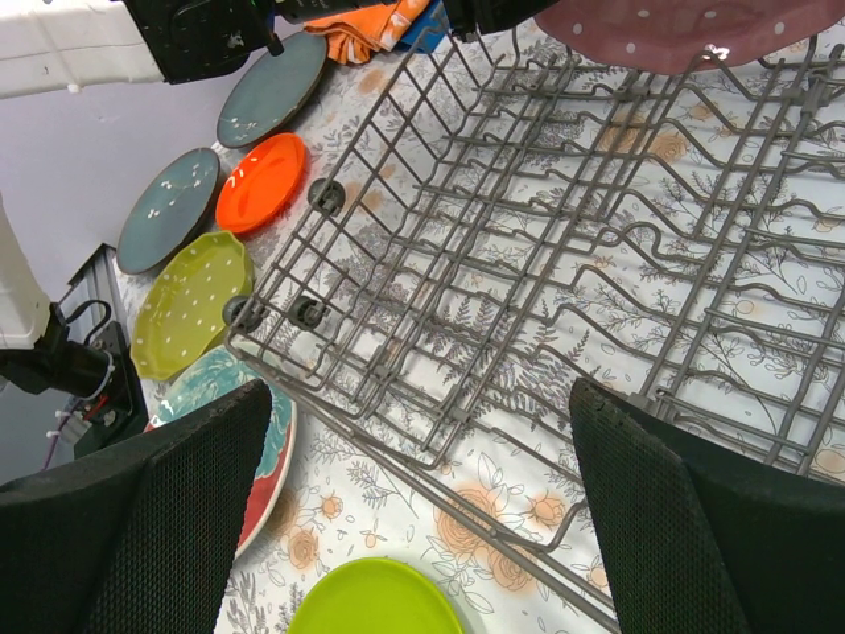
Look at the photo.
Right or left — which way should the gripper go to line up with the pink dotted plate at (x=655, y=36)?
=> right
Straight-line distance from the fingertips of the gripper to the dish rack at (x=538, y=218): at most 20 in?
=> yes
